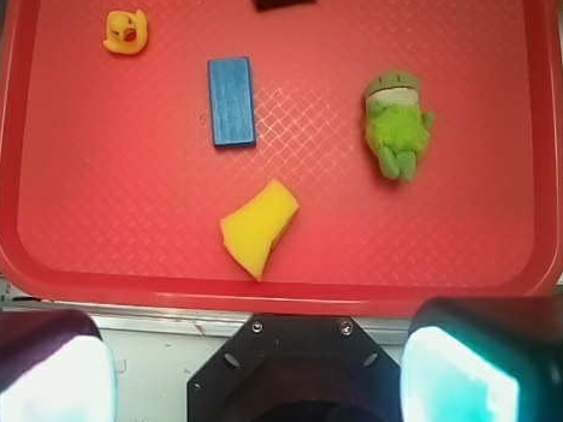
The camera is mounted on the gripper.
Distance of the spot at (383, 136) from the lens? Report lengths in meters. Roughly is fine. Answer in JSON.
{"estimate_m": 0.26}

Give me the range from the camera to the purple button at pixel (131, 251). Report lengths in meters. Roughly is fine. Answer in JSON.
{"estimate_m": null}

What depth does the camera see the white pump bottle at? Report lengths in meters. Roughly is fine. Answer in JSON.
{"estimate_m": null}

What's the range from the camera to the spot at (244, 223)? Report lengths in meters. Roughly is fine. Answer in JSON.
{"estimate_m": 0.27}

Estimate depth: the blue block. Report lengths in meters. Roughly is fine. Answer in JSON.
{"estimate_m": 0.28}

